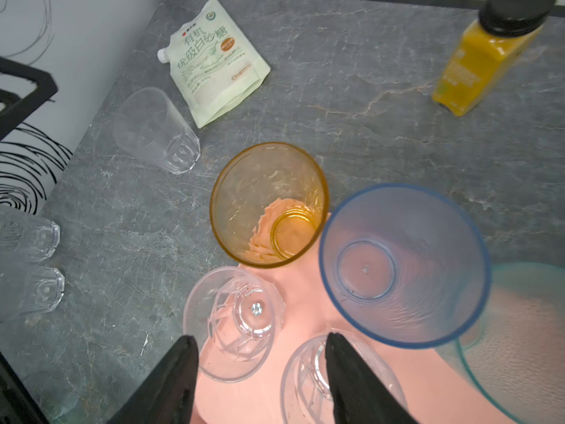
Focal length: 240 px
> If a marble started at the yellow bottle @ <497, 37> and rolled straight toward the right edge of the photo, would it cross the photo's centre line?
no
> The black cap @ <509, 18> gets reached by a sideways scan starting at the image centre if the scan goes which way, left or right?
right
